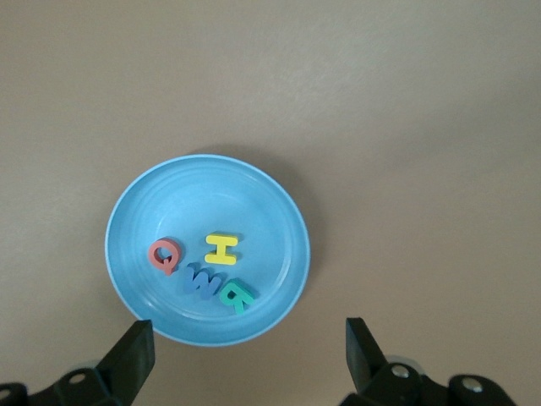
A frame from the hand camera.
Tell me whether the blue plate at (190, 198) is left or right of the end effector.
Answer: The answer is left.
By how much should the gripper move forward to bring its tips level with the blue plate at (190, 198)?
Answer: 16.7 cm in the pointing direction.
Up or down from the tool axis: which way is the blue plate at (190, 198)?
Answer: You'd move up.
